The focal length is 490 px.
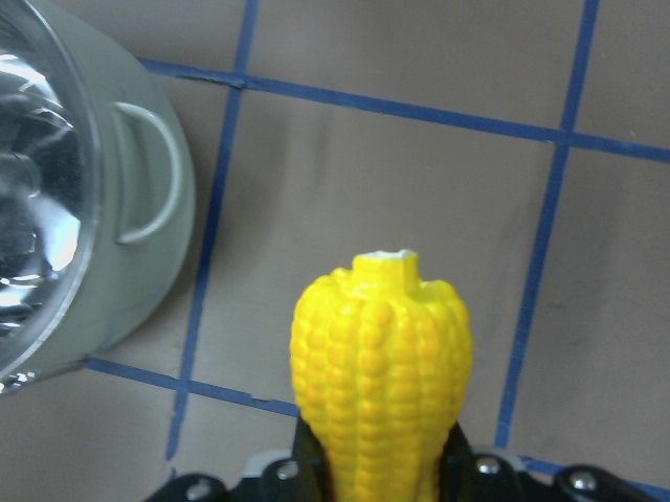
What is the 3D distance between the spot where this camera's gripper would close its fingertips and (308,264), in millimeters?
214

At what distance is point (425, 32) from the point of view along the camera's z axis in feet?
1.145

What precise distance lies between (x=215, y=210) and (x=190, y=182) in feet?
0.144

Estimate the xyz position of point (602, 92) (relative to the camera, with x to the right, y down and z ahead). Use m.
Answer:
(0.186, -0.112, 0.339)

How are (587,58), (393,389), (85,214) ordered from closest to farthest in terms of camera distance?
(393,389) → (85,214) → (587,58)

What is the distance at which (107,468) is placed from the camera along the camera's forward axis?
392 millimetres

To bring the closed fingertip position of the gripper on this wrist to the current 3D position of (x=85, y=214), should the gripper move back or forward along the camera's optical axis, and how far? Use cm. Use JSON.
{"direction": "forward", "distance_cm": 8.1}

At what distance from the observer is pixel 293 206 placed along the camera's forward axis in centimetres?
36.5

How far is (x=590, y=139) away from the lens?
34.1cm

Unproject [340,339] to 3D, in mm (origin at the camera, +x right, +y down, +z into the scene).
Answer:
(1, 21, 119)

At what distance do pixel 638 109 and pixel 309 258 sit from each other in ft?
0.836

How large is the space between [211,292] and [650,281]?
0.320 metres

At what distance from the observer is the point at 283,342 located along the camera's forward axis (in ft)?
1.219

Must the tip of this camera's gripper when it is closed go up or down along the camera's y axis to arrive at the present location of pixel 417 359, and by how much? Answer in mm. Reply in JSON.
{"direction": "up", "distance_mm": 32}

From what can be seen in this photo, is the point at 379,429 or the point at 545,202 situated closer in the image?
the point at 379,429

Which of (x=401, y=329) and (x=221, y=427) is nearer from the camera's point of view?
(x=401, y=329)

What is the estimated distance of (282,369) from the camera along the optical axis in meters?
0.373

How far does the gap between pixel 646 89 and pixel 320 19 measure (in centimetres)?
23.5

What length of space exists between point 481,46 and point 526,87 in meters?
0.043

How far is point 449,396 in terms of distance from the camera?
12.3cm

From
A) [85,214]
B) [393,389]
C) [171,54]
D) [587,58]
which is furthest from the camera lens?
[171,54]

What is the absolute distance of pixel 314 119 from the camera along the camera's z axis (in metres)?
0.360

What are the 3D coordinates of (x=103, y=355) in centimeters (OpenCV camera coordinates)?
(-18.6, 8.2, 38.6)

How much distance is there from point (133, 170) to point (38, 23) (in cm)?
8.4

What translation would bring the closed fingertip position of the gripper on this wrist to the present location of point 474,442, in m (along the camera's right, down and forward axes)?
(0.091, 0.084, 0.200)

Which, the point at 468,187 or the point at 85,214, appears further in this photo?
the point at 468,187

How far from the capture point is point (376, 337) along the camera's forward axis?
4.59 inches
